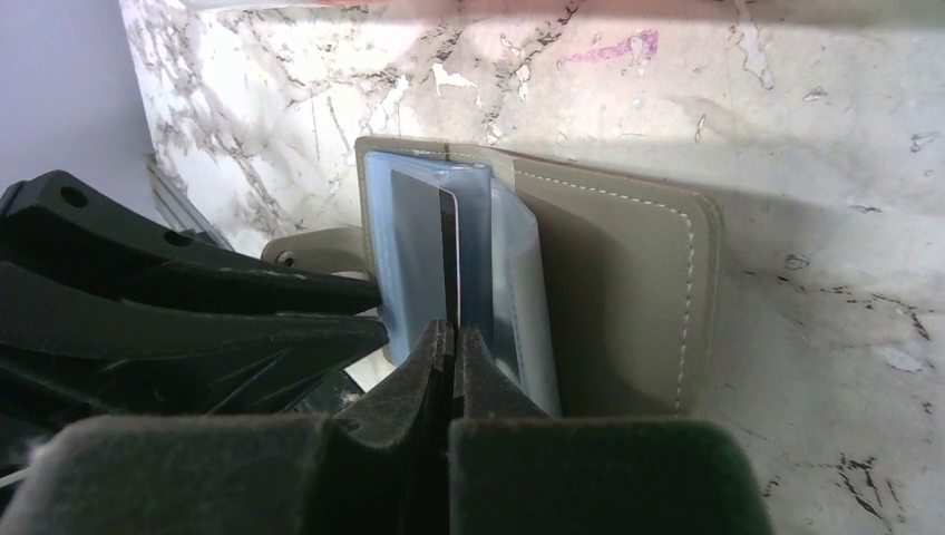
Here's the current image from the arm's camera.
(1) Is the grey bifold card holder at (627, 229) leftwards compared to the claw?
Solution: No
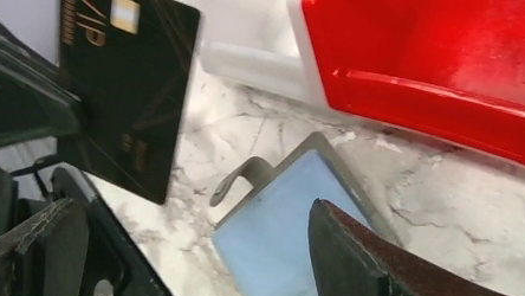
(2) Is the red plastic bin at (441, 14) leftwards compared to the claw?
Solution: No
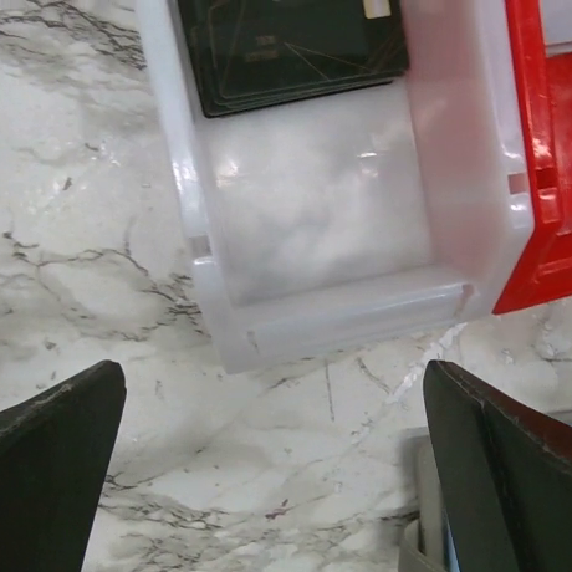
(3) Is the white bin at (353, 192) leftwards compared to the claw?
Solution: No
